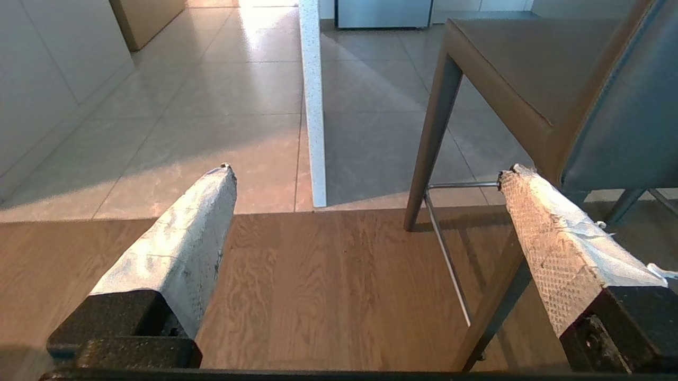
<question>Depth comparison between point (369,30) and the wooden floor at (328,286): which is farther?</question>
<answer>Point (369,30) lies farther out.</answer>
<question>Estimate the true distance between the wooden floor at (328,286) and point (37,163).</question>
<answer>It's about 1.09 meters.</answer>
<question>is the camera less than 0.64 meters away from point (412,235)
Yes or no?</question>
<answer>no</answer>
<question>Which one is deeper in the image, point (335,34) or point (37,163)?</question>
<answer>My answer is point (335,34).</answer>
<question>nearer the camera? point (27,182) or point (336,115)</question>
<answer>Point (27,182) is closer.</answer>
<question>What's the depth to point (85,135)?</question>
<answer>Maybe 1.30 meters.</answer>
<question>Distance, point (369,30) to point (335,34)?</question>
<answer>About 0.23 meters.</answer>
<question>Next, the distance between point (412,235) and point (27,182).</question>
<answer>It's about 1.23 meters.</answer>
